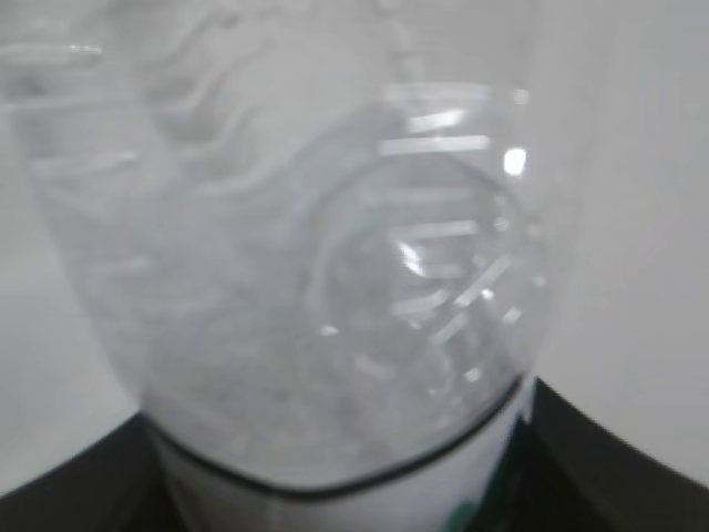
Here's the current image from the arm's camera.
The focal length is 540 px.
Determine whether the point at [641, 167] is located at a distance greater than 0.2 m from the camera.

Yes

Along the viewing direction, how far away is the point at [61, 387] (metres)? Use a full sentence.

The point at [61, 387] is at a depth of 0.242 m.

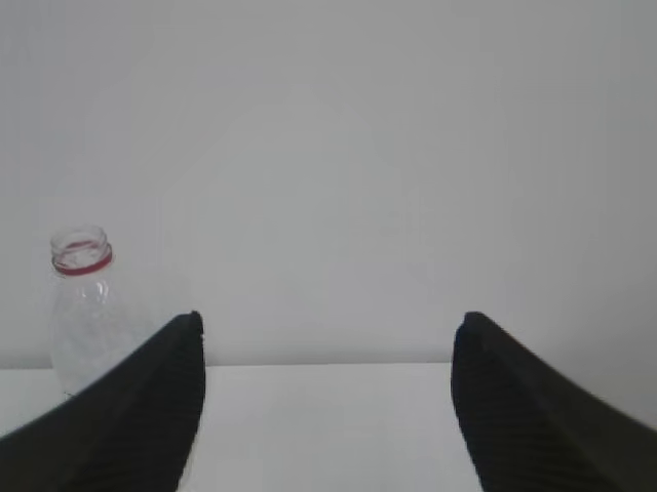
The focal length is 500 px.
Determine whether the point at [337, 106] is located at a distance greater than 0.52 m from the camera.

No

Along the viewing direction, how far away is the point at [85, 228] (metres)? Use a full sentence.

The point at [85, 228] is at a depth of 0.302 m.

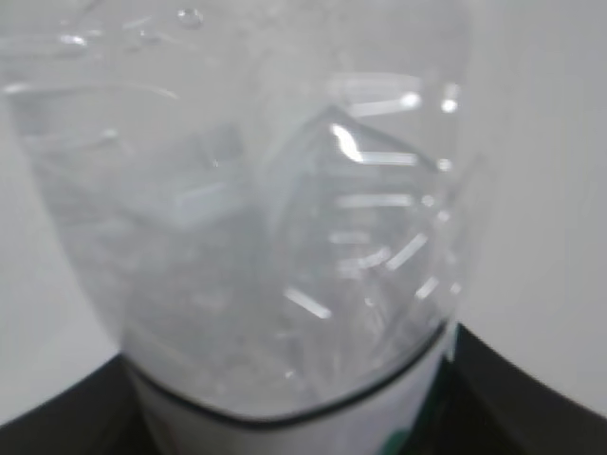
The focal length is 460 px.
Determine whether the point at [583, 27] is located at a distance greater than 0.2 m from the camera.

Yes

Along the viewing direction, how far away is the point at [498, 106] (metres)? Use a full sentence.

The point at [498, 106] is at a depth of 0.372 m.

